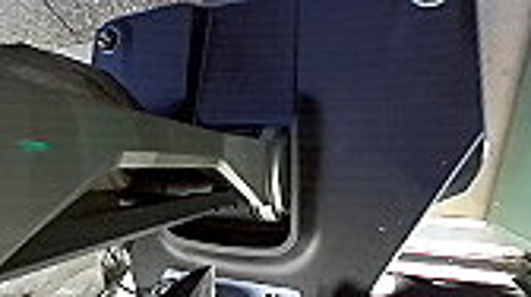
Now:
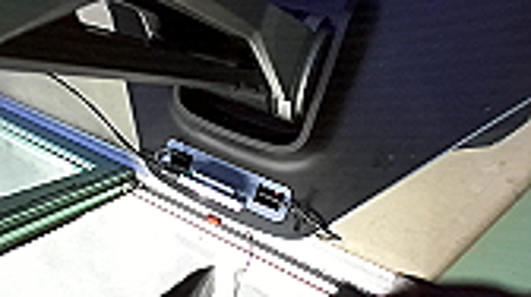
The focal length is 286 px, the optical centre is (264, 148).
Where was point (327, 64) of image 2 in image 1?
[298, 170]
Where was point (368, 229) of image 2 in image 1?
out of view
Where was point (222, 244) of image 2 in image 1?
out of view
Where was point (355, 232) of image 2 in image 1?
out of view
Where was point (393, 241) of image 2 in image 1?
out of view
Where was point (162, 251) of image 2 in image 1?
out of view
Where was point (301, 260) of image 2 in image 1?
out of view
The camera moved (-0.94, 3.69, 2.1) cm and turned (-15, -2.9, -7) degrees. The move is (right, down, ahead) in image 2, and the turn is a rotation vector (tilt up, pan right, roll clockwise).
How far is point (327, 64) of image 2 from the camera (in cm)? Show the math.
In image 1: (298, 170)
Lens distortion: small
Corrected for the turn = (298, 170) rotated by (15, 2.9, 7) degrees = (315, 100)
Shift in y = 100 − 64 = 36 px
Pixels from centre = 100 − 148 = -48 px
Depth = (focal length × move down − pixels from centre × move ahead) ÷ shift = (286 × 3.69 − (-48) × 2.1) ÷ 36 = (1055.34 − (-100.8)) ÷ 36 = 1156.14 ÷ 36 = 32.1 cm
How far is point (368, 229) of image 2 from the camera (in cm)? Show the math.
In image 1: out of view, so can't triangulate
Depth ≈ 72.2 cm
